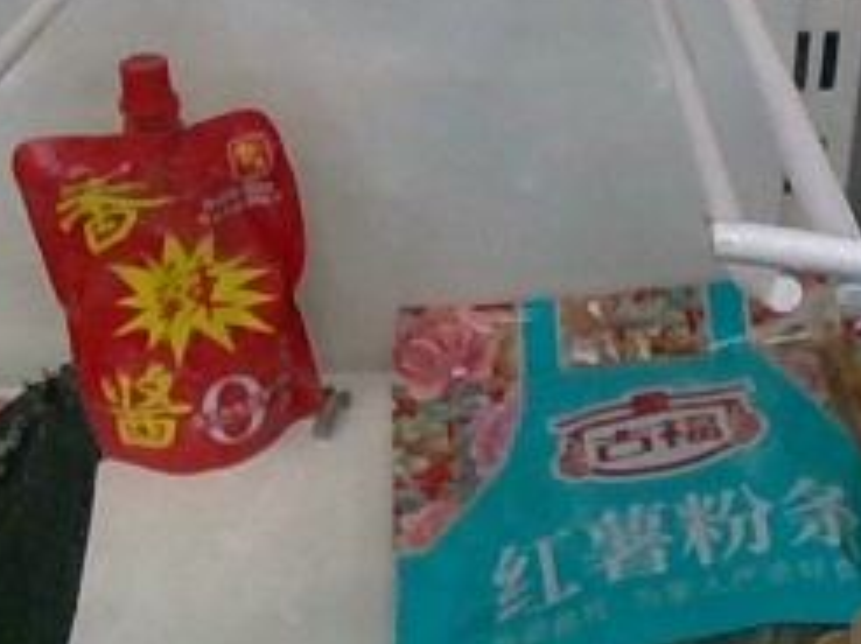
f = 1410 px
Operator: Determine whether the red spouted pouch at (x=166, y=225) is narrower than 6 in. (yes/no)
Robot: Yes
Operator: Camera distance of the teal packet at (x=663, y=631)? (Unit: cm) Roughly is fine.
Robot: I'd estimate 43 cm.
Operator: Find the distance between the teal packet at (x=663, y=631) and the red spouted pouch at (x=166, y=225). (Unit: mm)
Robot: About 230 mm.
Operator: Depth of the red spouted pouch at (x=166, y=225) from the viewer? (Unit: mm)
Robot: 522 mm or so.
